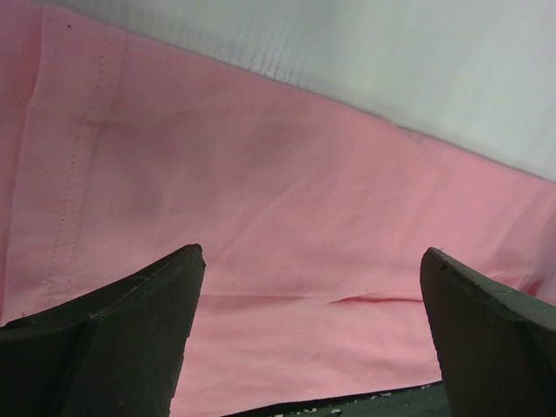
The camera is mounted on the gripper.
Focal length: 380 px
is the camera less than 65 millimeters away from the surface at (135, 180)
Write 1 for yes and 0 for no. 0
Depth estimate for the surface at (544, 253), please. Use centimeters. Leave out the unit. 36.8
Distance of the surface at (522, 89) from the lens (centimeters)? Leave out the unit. 24.1
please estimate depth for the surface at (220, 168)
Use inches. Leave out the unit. 6.9
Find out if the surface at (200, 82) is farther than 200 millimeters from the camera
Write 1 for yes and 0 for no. 0
